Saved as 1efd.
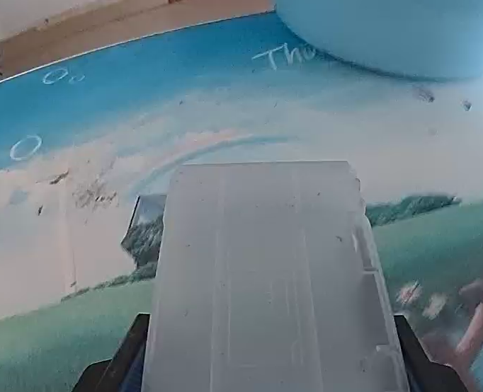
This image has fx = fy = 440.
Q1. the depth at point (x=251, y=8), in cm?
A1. 150 centimeters

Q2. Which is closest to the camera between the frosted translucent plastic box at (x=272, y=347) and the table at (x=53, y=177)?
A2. The frosted translucent plastic box

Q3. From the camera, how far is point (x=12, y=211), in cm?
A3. 20 centimeters

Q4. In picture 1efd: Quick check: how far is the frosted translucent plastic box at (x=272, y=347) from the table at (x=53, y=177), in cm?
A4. 16 centimeters

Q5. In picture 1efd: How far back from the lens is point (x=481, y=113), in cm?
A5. 23 centimeters

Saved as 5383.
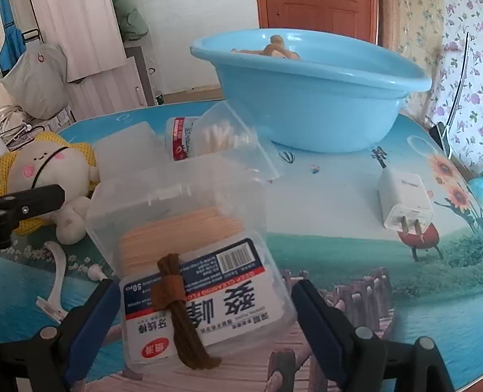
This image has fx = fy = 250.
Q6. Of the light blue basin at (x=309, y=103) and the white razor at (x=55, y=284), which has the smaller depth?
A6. The white razor

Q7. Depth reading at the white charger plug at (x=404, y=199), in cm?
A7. 14 centimeters

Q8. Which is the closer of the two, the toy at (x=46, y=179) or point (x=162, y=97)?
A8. The toy at (x=46, y=179)

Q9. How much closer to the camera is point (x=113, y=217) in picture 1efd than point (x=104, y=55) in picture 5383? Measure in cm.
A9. 51 centimeters

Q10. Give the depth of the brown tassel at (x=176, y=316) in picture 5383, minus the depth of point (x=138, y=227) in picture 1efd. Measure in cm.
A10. -9 centimeters

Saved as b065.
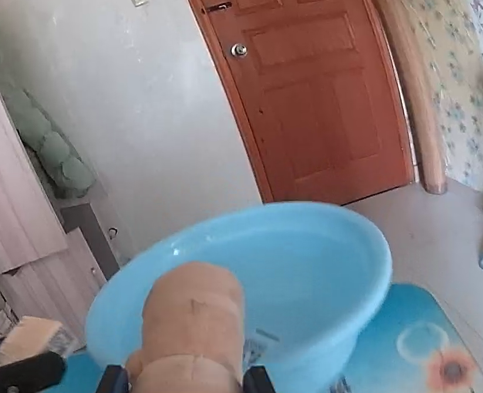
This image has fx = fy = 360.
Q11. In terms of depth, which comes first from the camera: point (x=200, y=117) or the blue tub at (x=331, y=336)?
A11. The blue tub at (x=331, y=336)

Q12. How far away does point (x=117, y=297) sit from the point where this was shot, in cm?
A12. 31 centimeters

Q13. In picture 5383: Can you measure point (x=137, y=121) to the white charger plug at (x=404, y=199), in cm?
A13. 31 centimeters

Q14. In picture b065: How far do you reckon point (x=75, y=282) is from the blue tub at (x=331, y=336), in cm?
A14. 108 centimeters

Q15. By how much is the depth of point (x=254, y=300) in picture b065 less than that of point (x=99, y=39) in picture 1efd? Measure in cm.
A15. 106 centimeters

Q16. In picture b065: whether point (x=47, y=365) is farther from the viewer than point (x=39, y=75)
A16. No

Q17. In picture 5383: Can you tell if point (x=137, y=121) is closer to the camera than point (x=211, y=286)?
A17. No

